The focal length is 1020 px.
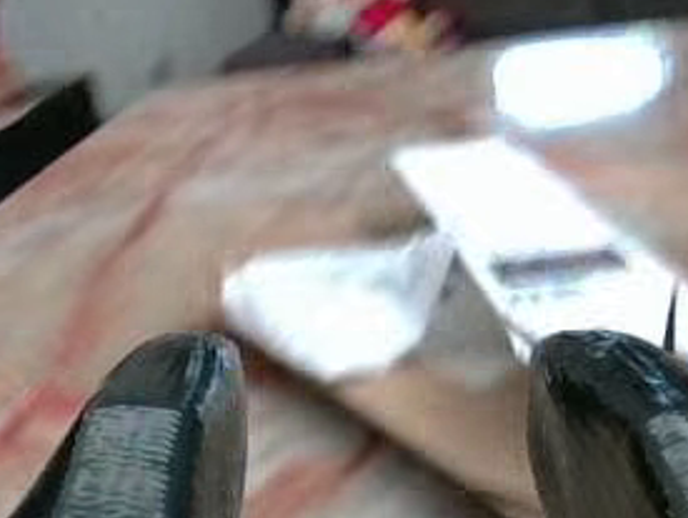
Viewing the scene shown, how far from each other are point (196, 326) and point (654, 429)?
441 mm

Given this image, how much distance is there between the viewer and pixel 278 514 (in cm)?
34.3

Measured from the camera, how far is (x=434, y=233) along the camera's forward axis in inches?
17.40

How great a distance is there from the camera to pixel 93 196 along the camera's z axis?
75.6 centimetres

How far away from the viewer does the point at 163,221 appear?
67.5 cm

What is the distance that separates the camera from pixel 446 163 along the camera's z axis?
1.774ft

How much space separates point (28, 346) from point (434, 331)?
221 mm

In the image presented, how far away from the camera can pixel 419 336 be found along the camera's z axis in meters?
0.404

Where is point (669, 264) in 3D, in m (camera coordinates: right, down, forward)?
(0.154, 0.002, 0.491)

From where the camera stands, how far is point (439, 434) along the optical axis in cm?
34.5

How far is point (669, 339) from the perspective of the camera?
330 mm

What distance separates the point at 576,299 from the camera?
13.73 inches

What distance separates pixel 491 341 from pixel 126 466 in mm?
330

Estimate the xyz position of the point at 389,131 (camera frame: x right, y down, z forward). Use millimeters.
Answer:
(35, -100, 802)

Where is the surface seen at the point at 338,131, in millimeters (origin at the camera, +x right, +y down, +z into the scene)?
(-4, -103, 824)

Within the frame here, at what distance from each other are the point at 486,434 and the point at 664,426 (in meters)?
0.272

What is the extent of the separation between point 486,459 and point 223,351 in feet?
0.803
